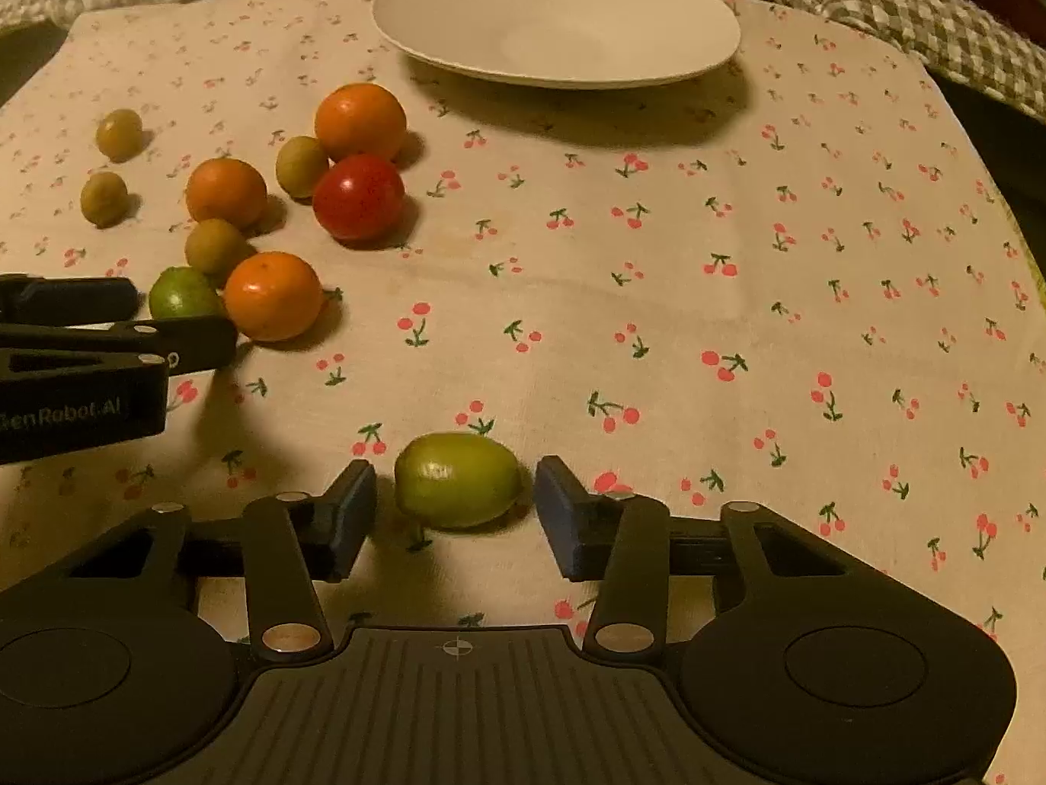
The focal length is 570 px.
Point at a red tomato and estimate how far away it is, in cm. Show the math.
Pixel: (359, 194)
Edges: (328, 231), (392, 166)
Apparent size = sqrt((392 - 328)**2 + (231 - 166)**2) = 91 px
True size ~ 3.6 cm
Distance from the camera = focal length * true size / apparent size = 570 * 3.6 / 91 = 22.5 cm
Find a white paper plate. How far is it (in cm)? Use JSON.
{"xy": [519, 12], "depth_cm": 32.4}
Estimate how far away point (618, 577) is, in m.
0.070
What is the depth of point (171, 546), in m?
0.072
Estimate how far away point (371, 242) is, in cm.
22.6
